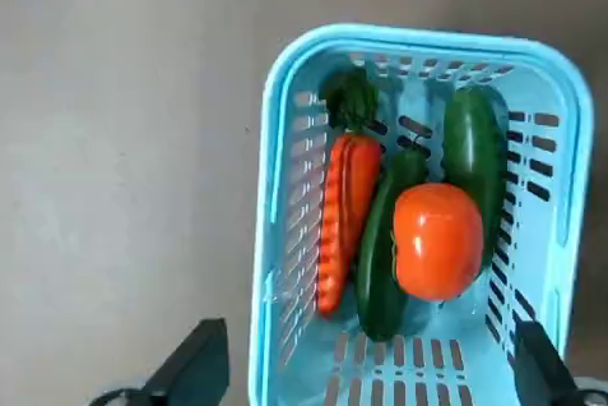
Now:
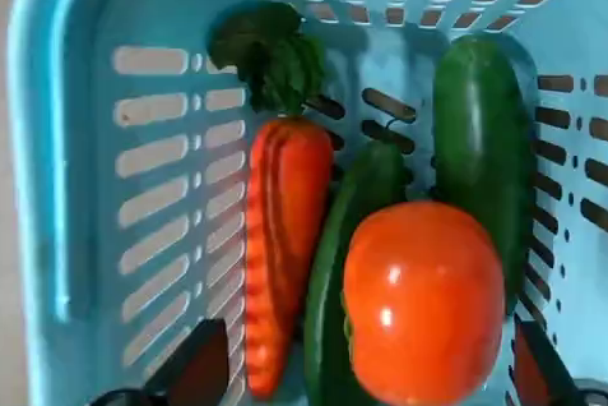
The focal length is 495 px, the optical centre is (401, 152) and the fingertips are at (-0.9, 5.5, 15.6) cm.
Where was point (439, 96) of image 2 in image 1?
[447, 123]
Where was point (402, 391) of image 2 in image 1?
[424, 284]
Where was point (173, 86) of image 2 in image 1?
[307, 111]
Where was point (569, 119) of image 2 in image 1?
[522, 137]
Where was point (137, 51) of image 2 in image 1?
[301, 94]
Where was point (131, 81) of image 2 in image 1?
[297, 109]
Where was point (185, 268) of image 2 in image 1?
[302, 215]
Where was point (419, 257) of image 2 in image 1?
[436, 210]
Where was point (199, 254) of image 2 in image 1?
[307, 209]
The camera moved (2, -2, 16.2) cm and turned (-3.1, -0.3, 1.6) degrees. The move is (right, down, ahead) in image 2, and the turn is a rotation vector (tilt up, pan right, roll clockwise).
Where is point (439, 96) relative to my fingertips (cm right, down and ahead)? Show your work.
Same point in image 1: (447, 123)
Lens distortion: small, but the point shifts too little to triangulate reliably
Depth ≈ 25.2 cm
Right of the camera = (x - centre x) · depth / focal length = (439 - 401) · 25.2 / 495 = 1.9 cm
Down from the camera = (y - centre y) · depth / focal length = (96 - 152) · 25.2 / 495 = -2.9 cm
From the fingertips = (right, down, depth) - fingertips = (1.9, -2.9, 25.2) - (-0.9, 5.5, 15.6) = (2.8, -8.4, 9.6) cm
If I closed now, would that point be between the fingertips? no
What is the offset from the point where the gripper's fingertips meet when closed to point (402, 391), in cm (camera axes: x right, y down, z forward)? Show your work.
Same point in image 1: (424, 284)
Lens distortion: small
Corrected for the turn = (424, 284) rotated by (3.1, 0.3, -1.6) degrees = (430, 255)
Shift in y = 255 - 391 = -136 px
Pixels from centre = 255 - 152 = 103 px
Depth = (focal length · move down - pixels from centre · move ahead) / shift = (495 · (-2) - 103 · 16.2) / (-136) = (-990 - 1668.6) / (-136) = -2658.6 / (-136) = 19.5 cm
Right of the camera = (x - centre x) · depth / focal length = (402 - 401) · 19.5 / 495 = 0.0 cm
Down from the camera = (y - centre y) · depth / focal length = (391 - 152) · 19.5 / 495 = 9.4 cm
From the fingertips = (right, down, depth) - fingertips = (0.0, 9.4, 19.5) - (-0.9, 5.5, 15.6) = (0.9, 3.9, 3.9) cm
If I closed now, would that point be between the fingertips? no
